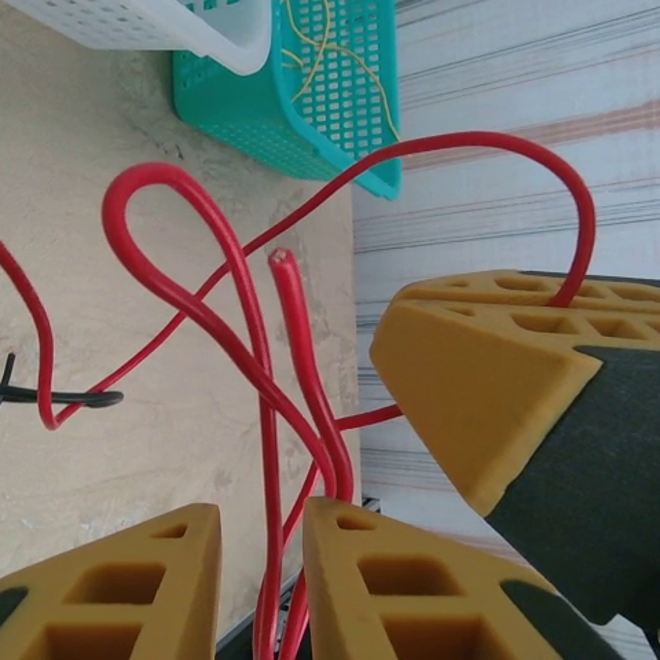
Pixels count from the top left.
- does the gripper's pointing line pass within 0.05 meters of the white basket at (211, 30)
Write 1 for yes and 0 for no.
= 0
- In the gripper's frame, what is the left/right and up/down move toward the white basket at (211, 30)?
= left by 0.022 meters; up by 0.087 meters
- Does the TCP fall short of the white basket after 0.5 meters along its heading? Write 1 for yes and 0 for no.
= 0
